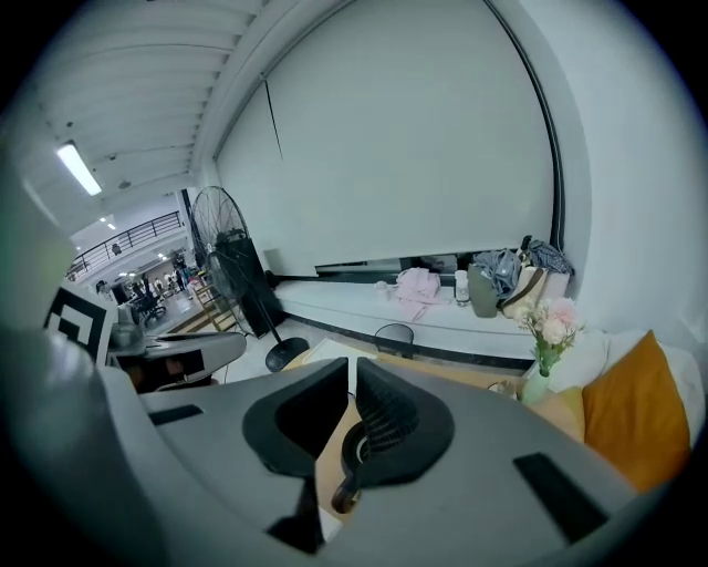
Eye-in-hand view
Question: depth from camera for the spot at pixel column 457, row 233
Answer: 29 inches

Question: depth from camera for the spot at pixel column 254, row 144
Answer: 44 inches

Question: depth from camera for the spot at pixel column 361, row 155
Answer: 31 inches

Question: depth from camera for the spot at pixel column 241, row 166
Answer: 53 inches

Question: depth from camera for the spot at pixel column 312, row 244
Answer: 51 inches

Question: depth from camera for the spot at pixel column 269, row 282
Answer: 70 inches

